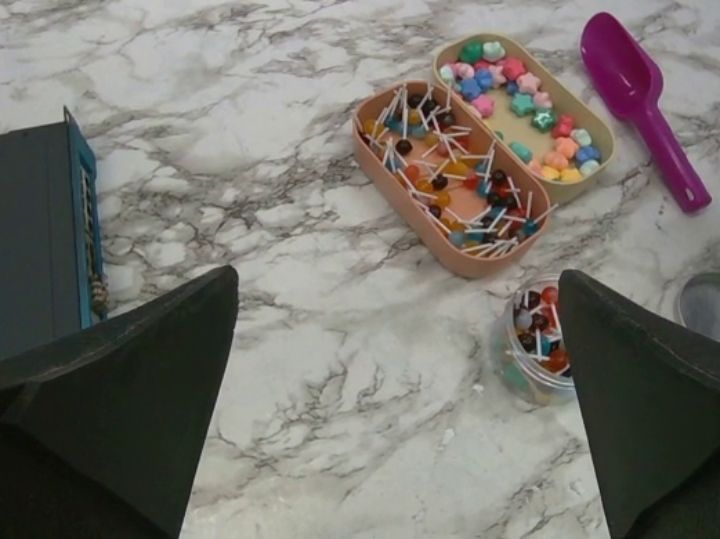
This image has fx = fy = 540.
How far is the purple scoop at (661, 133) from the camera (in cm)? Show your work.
True span ≈ 22.6 cm
Edges: (591, 19), (706, 205)
Span in the image = √((706 − 591)² + (205 − 19)²) = 219 px
Distance = focal length × true span ÷ span in the image = 540 × 22.6 ÷ 219 = 55.7 cm
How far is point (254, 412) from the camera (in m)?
0.377
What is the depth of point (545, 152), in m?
0.520
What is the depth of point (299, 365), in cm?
39.7
